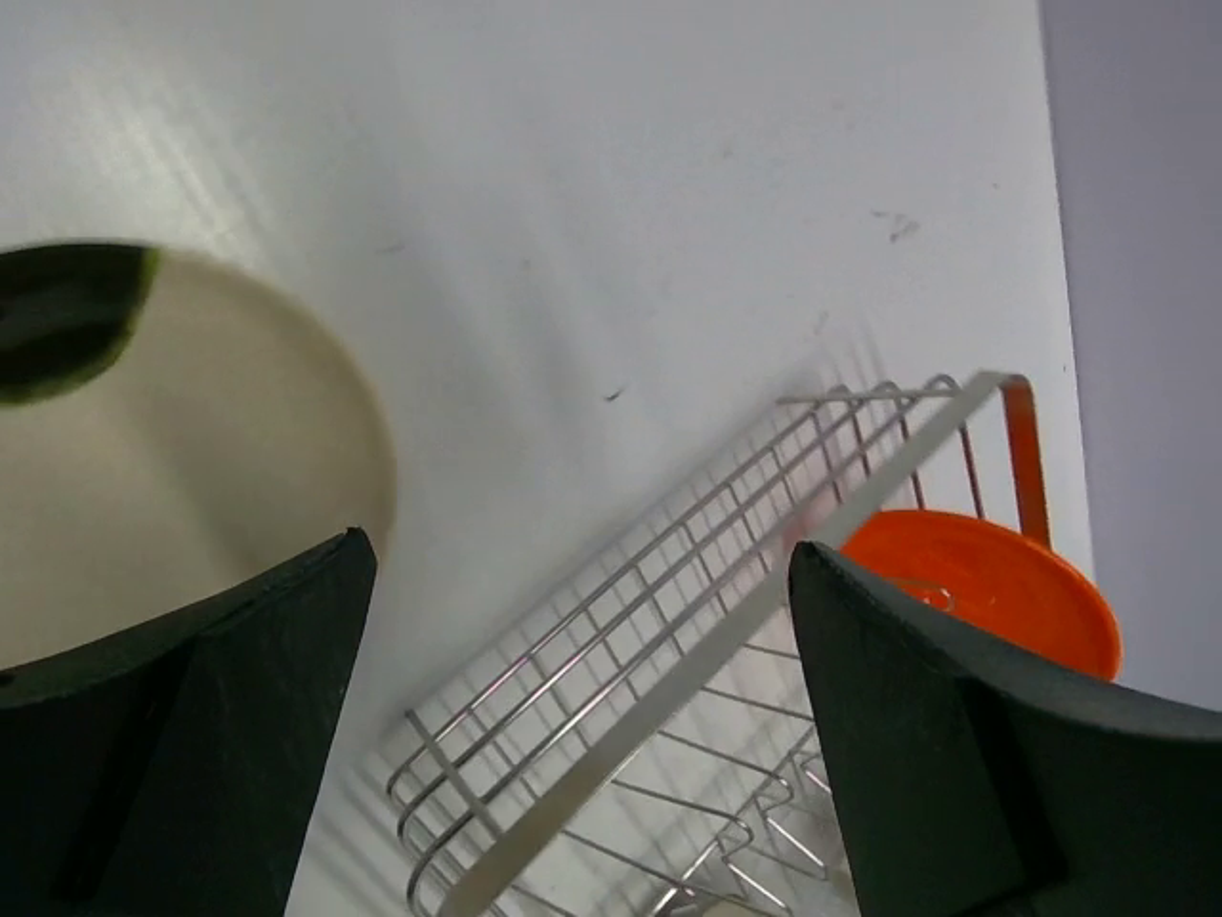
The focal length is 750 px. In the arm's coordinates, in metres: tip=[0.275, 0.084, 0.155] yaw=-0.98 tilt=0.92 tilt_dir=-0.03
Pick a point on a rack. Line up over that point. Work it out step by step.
Rack: pixel (621, 763)
Where the gripper would land: (347, 453)
Error right in the image ≈ 0.039 m
Error up in the image ≈ -0.079 m
Image right, in the arm's axes = (cos(yaw), sin(yaw)) = (cos(-0.98), sin(-0.98)) = (0.557, -0.830)
Image up, in the arm's axes = (-sin(yaw), cos(yaw)) = (0.830, 0.557)
Move = error right · image right + error up · image up = 0.039 · (0.557, -0.830) + (-0.079) · (0.830, 0.557) = (-0.044, -0.076) m
Goal = tip + move = (0.275, 0.084) + (-0.044, -0.076) = (0.231, 0.008) m
Length of the move = √((-0.044)² + (-0.076)²) = 0.088 m
Lined up already (within 0.02 m)? 0.088 ≥ 0.02, so no
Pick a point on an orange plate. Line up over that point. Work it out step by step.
Orange plate: pixel (1012, 587)
Where the gripper would land: (347, 453)
Error right in the image ≈ 0.263 m
Error up in the image ≈ -0.071 m
Image right, in the arm's axes = (cos(yaw), sin(yaw)) = (cos(-0.98), sin(-0.98)) = (0.557, -0.830)
Image up, in the arm's axes = (-sin(yaw), cos(yaw)) = (0.830, 0.557)
Move = error right · image right + error up · image up = 0.263 · (0.557, -0.830) + (-0.071) · (0.830, 0.557) = (0.088, -0.258) m
Goal = tip + move = (0.275, 0.084) + (0.088, -0.258) = (0.363, -0.174) m
Length of the move = √(0.088² + (-0.258)²) = 0.273 m
Lined up already (within 0.02 m)? 0.273 ≥ 0.02, so no
